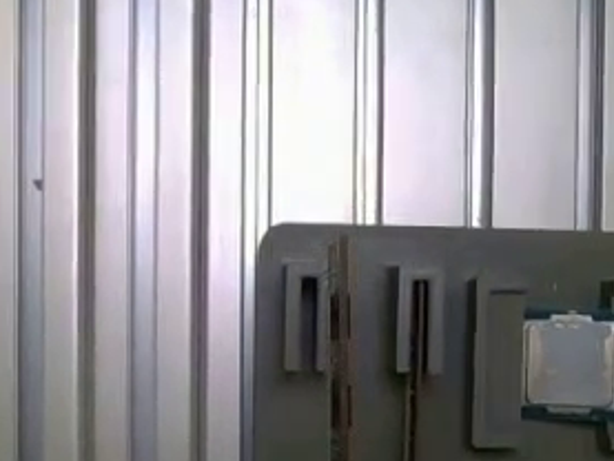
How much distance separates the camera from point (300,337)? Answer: approx. 0.29 metres
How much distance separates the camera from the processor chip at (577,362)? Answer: approx. 0.29 metres
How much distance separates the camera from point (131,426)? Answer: approx. 0.30 metres
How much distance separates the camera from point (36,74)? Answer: approx. 0.31 metres
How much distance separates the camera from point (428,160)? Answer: approx. 0.31 metres
